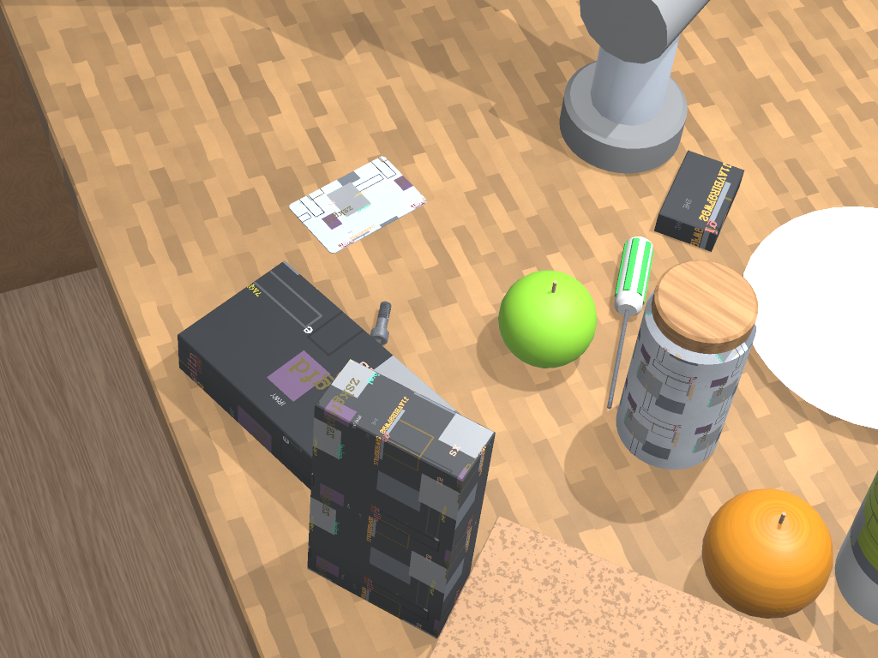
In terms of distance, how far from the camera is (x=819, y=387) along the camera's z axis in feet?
4.243

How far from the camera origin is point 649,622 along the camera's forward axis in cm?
115.3

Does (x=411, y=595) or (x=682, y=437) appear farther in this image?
(x=682, y=437)

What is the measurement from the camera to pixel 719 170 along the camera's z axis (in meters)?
1.393

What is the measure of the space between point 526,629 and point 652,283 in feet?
1.027

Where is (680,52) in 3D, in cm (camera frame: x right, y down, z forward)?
(18.8, -21.5, 149.2)

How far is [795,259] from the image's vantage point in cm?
136.1

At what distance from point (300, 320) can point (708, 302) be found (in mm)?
273

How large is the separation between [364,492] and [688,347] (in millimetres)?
218

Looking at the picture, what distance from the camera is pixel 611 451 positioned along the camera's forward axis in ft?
4.145

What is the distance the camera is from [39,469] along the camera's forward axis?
2005 mm

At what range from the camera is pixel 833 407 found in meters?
1.282

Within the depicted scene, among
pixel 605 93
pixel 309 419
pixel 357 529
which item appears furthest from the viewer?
pixel 605 93

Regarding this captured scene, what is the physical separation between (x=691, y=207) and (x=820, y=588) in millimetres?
324

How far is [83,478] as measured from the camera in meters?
2.003

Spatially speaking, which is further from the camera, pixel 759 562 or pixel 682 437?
pixel 682 437

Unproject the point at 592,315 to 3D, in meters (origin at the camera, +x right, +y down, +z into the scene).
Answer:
(0.102, -0.009, 1.271)
